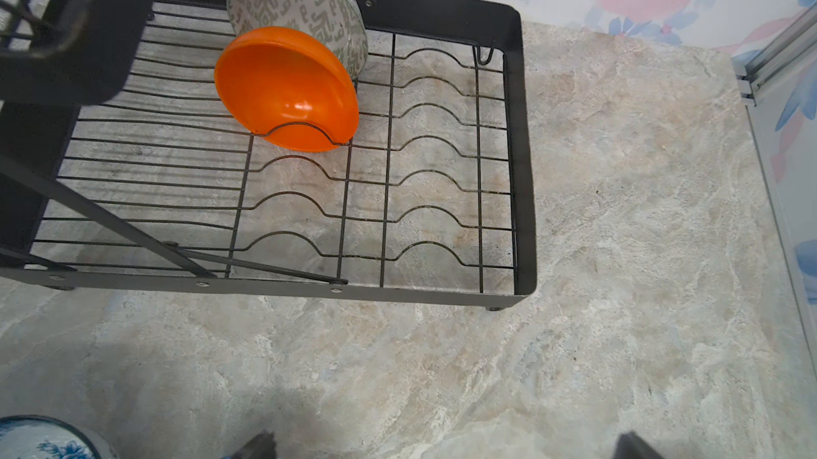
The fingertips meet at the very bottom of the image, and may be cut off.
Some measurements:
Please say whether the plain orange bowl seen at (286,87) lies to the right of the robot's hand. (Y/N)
N.

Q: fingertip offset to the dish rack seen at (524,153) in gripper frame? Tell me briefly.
You'd move 3.0 inches right, 0.6 inches up and 10.6 inches forward.

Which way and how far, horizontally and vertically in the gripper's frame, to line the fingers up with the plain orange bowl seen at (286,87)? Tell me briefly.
It's 5.4 inches left and 2.7 inches up.

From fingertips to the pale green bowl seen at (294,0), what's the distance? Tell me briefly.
It's 13.1 inches.

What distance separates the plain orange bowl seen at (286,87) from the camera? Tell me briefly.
12.5 inches or so.

